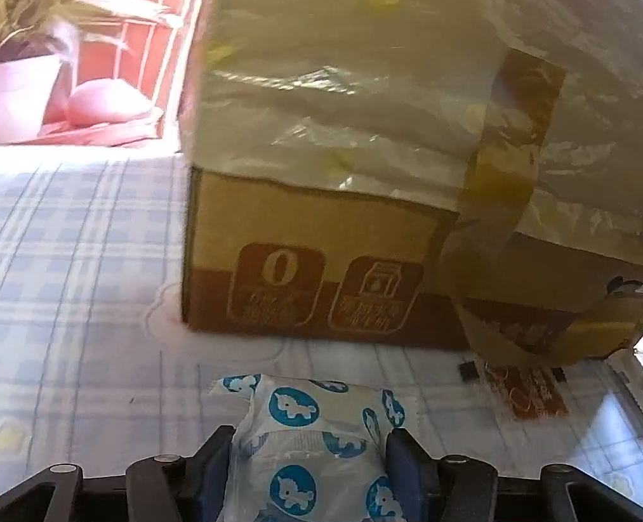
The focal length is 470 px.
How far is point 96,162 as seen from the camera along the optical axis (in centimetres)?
31.6

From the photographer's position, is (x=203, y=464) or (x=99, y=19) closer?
(x=203, y=464)

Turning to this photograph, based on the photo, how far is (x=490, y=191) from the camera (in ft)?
0.558

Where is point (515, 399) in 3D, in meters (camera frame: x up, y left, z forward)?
(-0.068, -0.099, 0.219)

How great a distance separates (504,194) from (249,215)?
0.316ft

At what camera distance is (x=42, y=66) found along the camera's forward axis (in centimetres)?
35.6

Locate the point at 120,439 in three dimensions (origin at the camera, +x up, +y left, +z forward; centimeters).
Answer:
(-6.3, 7.4, 15.2)

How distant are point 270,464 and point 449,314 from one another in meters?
0.124

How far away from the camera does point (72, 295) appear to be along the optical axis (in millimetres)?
204

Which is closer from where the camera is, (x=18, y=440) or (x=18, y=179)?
(x=18, y=440)

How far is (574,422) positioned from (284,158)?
20.0 cm

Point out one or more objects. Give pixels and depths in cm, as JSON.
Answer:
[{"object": "white snack packet", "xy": [318, 455], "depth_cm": 12.0}, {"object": "taped cardboard box", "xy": [382, 118], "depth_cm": 15.3}, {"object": "blue plaid tablecloth", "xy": [0, 276], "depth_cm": 20.0}]

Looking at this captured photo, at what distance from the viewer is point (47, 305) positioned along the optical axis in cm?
19.4

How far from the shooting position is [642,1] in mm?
129

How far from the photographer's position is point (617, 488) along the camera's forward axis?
18.6 centimetres

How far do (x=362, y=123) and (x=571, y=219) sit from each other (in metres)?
0.102

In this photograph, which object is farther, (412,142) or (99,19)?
(99,19)

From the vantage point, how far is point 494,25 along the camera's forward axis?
0.136 meters
